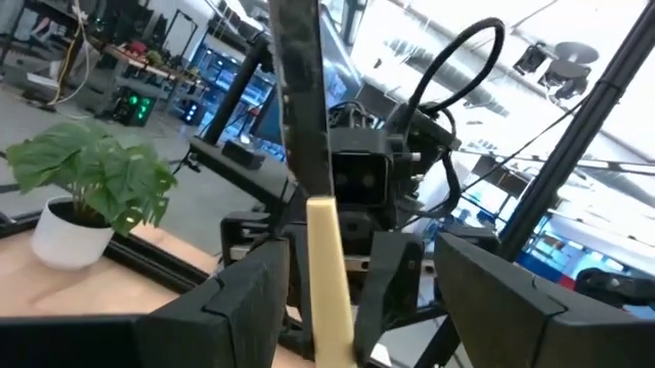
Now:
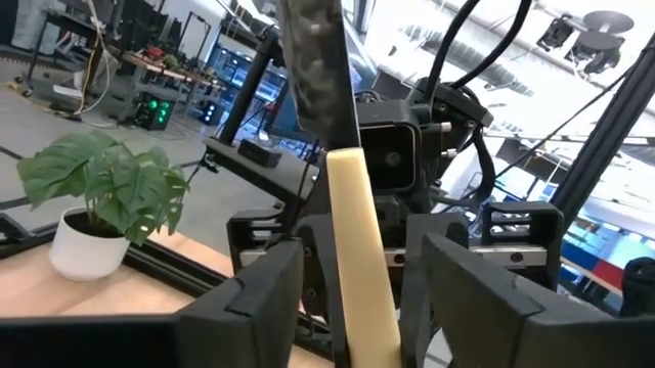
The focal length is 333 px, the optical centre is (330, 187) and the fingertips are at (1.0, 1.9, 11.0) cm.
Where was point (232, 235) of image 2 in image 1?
[225, 232]
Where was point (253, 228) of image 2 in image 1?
[243, 227]
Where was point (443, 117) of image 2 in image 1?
[418, 140]
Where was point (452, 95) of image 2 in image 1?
[427, 123]
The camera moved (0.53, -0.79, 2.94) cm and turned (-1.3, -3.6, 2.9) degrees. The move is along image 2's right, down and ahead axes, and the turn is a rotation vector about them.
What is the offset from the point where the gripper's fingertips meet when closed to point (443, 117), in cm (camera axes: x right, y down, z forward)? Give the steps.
Same point in image 1: (418, 140)
Lens distortion: small
Corrected for the turn = (418, 140) rotated by (1.3, 3.6, -2.9) degrees = (438, 126)
Disparity in y = 126 − 117 = 9 px, too small to triangulate
Depth by eye ≈ 23.8 cm
Right of the camera ≈ 8.2 cm
Down from the camera ≈ -5.1 cm
Offset = (right, down, depth) − fingertips = (8.2, -5.1, 23.8) − (1.0, 1.9, 11.0) = (7.2, -7.0, 12.8) cm
Between the fingers? no
